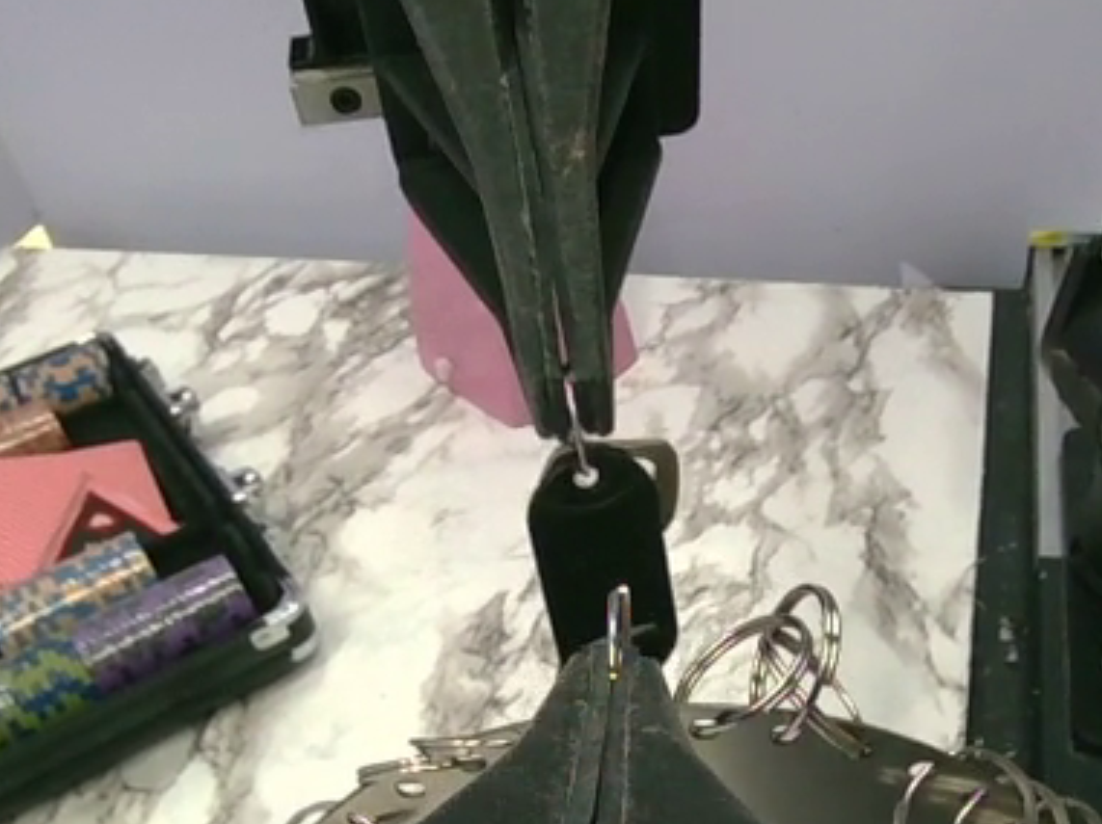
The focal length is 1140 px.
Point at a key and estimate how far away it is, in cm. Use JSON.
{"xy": [594, 530], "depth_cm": 18.2}
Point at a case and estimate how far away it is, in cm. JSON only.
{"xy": [209, 501], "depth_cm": 51.7}
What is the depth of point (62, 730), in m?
0.423
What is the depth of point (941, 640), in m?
0.473
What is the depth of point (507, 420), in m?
0.612
